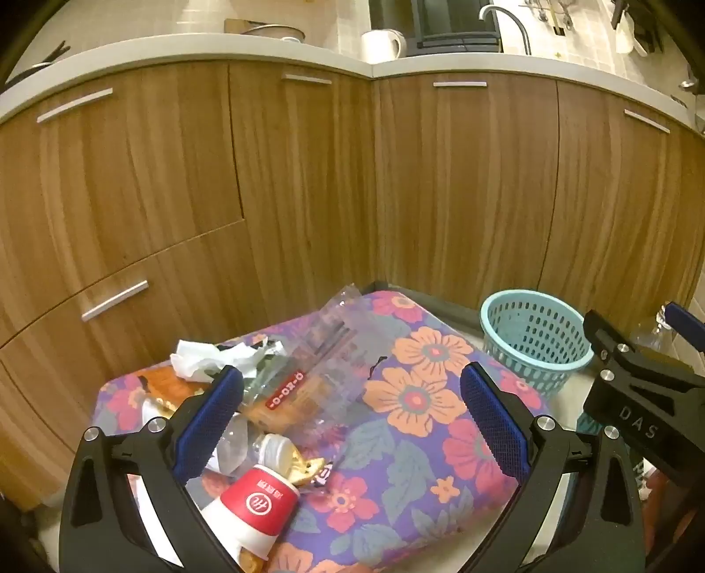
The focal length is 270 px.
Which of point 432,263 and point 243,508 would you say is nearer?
point 243,508

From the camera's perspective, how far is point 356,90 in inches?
23.85

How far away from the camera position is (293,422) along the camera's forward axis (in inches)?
9.54

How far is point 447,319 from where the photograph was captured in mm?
906

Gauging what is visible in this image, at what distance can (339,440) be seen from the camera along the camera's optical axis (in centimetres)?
26.7

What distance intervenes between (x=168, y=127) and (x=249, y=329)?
460mm

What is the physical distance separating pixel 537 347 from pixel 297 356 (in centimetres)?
63.5

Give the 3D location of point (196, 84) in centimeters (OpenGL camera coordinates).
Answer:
(-27.0, 36.0, -30.9)

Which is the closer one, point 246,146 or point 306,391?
point 306,391

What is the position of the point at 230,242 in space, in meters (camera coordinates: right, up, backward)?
(-0.238, 0.097, -0.491)

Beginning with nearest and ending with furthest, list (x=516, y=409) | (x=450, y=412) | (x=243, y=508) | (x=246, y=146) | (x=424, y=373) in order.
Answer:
(x=516, y=409) < (x=243, y=508) < (x=450, y=412) < (x=424, y=373) < (x=246, y=146)

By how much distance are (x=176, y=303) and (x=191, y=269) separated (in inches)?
2.75

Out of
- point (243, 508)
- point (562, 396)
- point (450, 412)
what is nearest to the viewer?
point (243, 508)

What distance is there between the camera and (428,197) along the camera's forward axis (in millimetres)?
711

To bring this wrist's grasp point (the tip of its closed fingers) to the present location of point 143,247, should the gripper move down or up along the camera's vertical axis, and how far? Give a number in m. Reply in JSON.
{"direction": "up", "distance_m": 0.108}

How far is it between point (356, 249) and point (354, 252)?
1.3 centimetres

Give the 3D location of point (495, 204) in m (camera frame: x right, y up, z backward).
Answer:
(0.366, 0.221, -0.595)

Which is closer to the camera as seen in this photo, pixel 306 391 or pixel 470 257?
pixel 306 391

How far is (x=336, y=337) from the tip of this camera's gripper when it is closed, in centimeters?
12.6

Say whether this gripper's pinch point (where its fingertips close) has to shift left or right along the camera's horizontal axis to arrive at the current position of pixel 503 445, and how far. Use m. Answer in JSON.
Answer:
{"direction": "right", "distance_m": 0.049}

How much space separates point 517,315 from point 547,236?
21.5 centimetres

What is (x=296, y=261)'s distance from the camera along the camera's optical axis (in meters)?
0.647

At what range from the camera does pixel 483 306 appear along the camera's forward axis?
52.3cm

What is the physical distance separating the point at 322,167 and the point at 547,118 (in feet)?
1.871

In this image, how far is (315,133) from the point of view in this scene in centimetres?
56.4

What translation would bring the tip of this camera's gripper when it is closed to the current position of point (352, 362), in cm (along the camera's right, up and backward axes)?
(0.1, -3.9, -14.5)

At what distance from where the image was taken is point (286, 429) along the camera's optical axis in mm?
243
